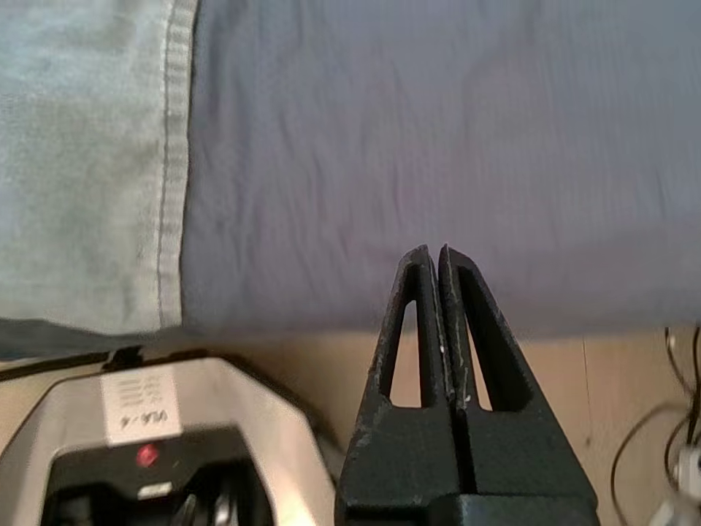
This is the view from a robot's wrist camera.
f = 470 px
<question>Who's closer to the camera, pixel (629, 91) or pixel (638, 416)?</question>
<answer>pixel (629, 91)</answer>
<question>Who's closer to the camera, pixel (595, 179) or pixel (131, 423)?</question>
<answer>pixel (595, 179)</answer>
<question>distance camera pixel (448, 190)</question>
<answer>35.8 cm</answer>
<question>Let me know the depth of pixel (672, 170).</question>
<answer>35.4 cm</answer>
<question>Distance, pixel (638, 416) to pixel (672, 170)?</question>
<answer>86.3 cm</answer>
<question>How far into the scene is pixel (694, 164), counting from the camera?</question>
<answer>35.3 cm</answer>
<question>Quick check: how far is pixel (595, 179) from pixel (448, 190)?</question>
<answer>11.8 cm</answer>
